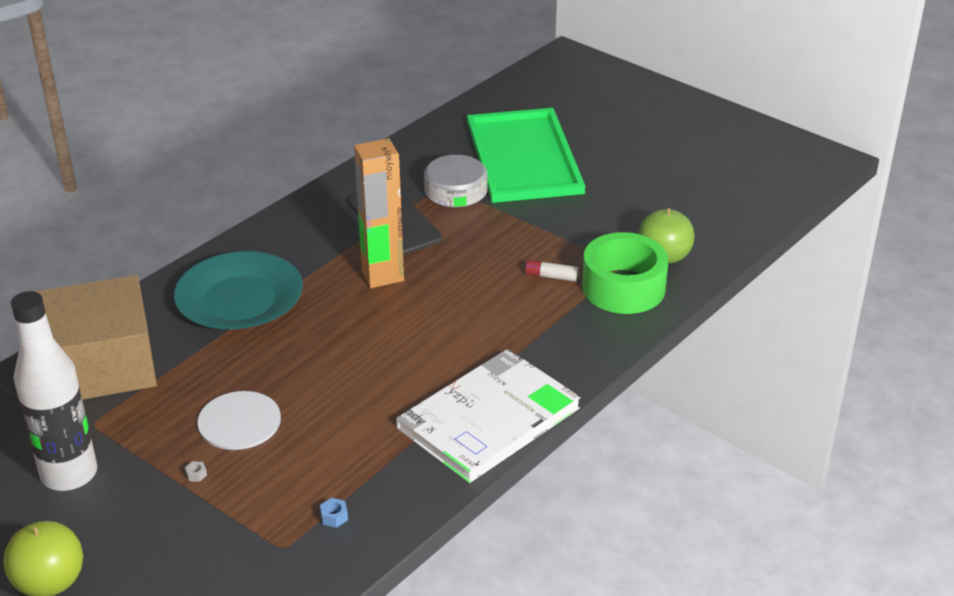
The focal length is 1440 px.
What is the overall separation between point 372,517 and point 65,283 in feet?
5.22

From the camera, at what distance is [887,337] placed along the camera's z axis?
273.9 centimetres

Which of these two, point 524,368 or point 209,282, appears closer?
point 524,368

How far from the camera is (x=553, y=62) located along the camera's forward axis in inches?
88.42

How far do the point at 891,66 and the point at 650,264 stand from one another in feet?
1.52

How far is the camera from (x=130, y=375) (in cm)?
162.3

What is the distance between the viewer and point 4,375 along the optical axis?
5.446 feet

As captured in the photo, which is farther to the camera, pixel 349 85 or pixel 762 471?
pixel 349 85

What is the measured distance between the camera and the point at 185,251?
296.5cm

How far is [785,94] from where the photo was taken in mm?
2079

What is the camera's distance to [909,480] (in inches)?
96.00

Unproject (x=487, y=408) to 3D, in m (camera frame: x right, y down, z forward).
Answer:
(0.012, 0.122, 1.588)

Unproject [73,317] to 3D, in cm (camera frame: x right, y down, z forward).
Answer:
(-45.4, 2.2, 161.7)

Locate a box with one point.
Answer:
[103, 334]

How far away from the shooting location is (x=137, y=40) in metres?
3.69

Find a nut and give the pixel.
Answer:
[334, 507]

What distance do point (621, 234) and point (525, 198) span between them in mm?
196

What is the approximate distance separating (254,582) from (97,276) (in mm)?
1614

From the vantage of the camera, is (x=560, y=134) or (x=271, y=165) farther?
(x=271, y=165)
